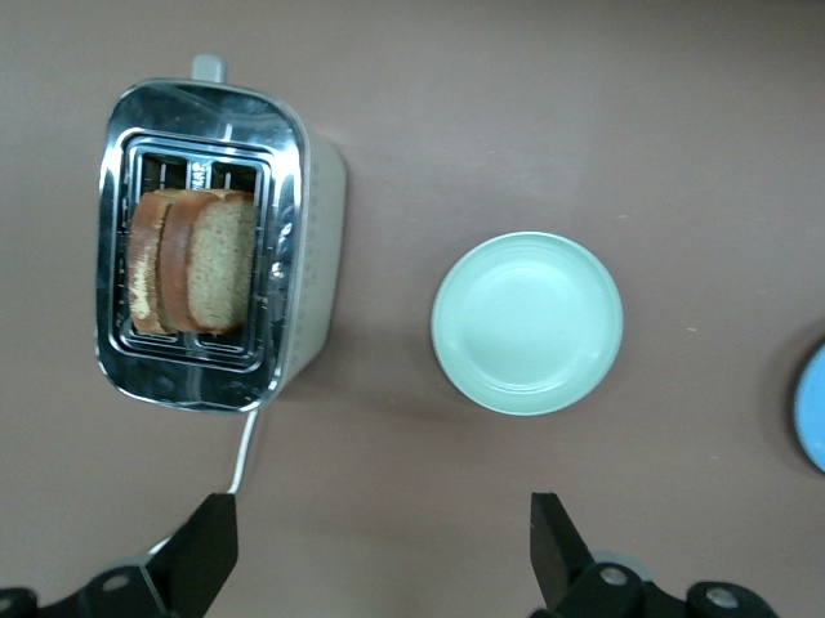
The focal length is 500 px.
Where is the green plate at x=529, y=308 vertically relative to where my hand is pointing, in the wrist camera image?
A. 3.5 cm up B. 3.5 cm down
A
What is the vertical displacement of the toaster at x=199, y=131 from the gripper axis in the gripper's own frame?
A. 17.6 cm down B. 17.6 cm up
B
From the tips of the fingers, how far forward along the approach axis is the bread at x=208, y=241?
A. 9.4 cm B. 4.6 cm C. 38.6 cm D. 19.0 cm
D
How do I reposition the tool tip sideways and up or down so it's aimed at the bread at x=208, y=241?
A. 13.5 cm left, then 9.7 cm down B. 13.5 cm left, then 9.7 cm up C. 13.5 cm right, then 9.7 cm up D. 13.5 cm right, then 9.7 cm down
B
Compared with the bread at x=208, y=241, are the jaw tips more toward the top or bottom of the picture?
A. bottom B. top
A
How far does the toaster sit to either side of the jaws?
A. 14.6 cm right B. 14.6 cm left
B
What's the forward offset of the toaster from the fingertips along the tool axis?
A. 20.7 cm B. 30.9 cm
A
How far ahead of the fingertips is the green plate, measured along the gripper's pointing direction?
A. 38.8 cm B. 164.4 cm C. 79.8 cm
A
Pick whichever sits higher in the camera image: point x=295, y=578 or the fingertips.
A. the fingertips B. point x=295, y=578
A
